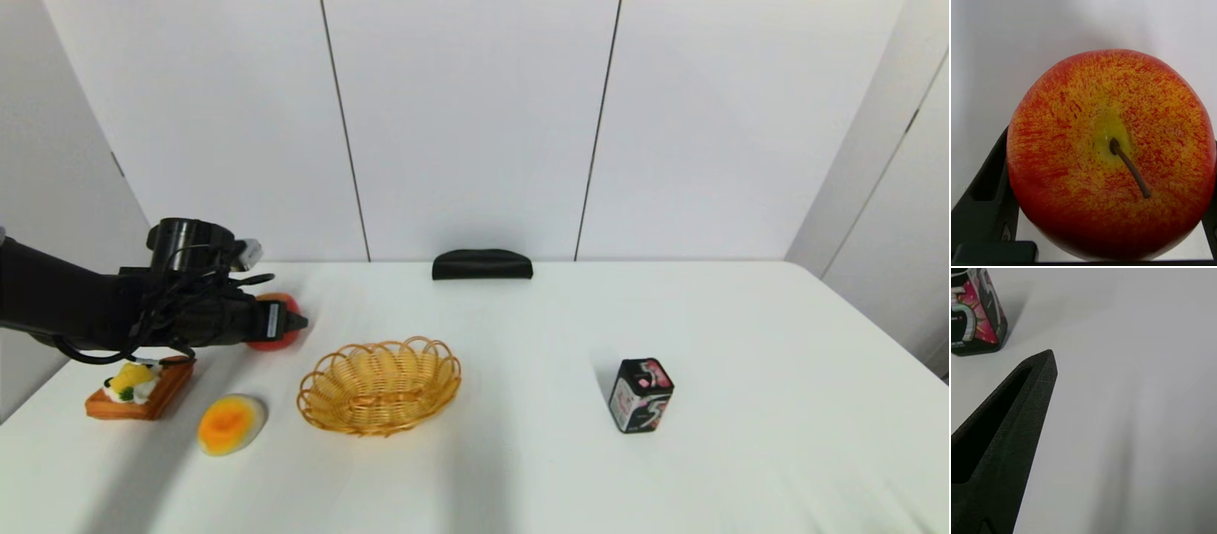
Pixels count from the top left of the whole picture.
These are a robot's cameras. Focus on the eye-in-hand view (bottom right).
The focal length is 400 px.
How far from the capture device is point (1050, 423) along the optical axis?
26.9cm

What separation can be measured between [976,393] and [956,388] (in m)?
0.02

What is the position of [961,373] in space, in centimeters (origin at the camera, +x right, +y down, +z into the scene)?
(-9.1, -2.2, 33.2)

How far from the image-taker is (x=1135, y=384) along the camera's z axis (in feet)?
0.92

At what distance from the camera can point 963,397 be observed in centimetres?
31.1

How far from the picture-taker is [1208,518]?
19.9 centimetres

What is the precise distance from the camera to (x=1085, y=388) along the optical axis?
0.29 meters

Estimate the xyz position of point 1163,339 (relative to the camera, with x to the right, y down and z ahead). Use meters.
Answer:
(0.063, -0.049, 0.310)

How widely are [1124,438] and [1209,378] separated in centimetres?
7.6

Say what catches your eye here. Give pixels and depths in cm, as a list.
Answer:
- black tin (956, 299): 30.9 cm

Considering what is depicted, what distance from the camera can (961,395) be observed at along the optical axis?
31.3cm

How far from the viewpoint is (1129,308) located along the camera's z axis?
1.159 ft

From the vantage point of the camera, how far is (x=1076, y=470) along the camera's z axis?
239mm

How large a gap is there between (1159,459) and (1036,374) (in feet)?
0.43

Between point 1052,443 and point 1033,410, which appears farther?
point 1052,443

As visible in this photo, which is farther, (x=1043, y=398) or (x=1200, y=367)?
(x=1200, y=367)

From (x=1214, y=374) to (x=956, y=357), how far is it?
0.682 ft

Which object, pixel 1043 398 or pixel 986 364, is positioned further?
pixel 986 364
